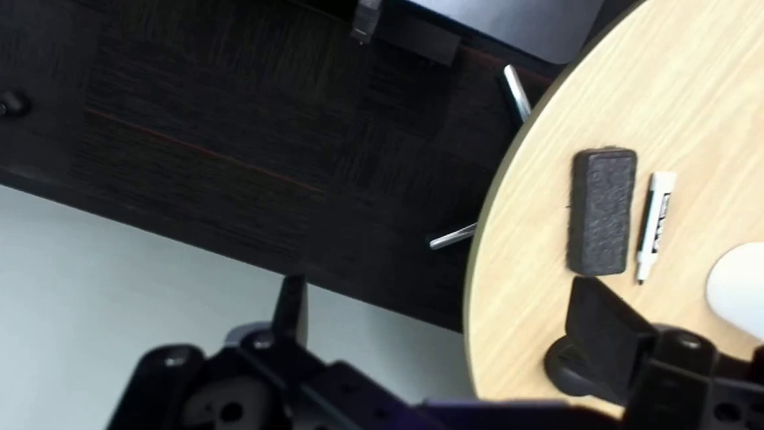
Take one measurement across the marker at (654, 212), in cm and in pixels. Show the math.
Actual size ~ 11.4 cm
Opposite edges: (637, 280), (665, 172)
Size in the image = sqrt((665 - 637)**2 + (280 - 172)**2) = 112 px
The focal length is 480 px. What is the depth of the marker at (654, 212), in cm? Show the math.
Depth = focal length * actual size / size in the image = 480 * 11.4 / 112 = 48.9 cm
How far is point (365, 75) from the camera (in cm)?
115.0
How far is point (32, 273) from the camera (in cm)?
83.7
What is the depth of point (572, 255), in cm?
49.9
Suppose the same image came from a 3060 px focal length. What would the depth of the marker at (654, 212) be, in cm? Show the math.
Depth = focal length * actual size / size in the image = 3060 * 11.4 / 112 = 311.5 cm
